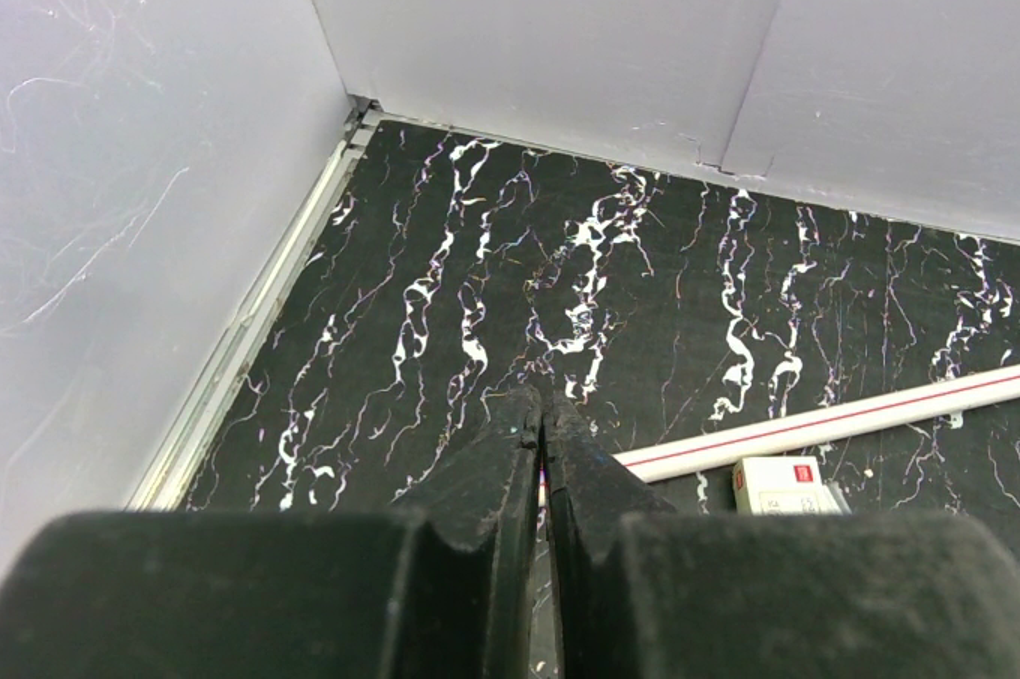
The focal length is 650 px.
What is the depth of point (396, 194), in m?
0.623
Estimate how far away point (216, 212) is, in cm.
54.2
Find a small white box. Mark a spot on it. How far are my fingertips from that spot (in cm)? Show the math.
Where the fingertips would meet: pixel (538, 403), depth: about 14.9 cm
Small white box: pixel (788, 484), depth: about 44.8 cm
Ahead = object depth - fingertip depth = 44.8 - 14.9 = 29.9 cm
Right of the fingertips: about 16.8 cm
Down from the fingertips: about 9.2 cm
Total distance = sqrt(ahead^2 + right^2 + down^2) = sqrt(29.9^2 + 16.8^2 + 9.2^2) = 35.5 cm
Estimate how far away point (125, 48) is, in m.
0.414
